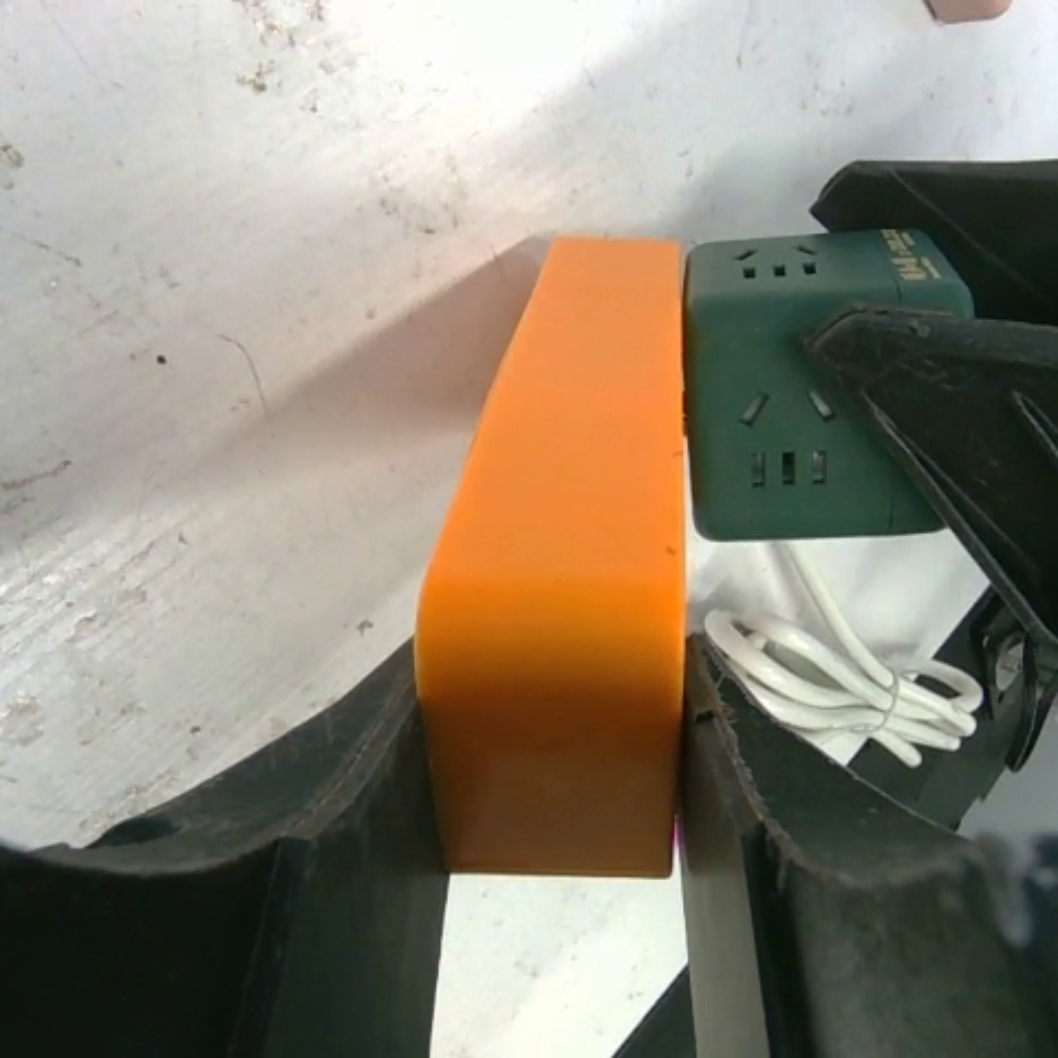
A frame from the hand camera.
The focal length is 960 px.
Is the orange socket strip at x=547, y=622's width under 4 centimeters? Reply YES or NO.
YES

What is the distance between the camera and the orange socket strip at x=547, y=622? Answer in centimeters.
10.9 centimeters

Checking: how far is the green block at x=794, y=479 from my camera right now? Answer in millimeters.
201 millimeters

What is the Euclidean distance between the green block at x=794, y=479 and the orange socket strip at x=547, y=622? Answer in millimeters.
105 millimeters

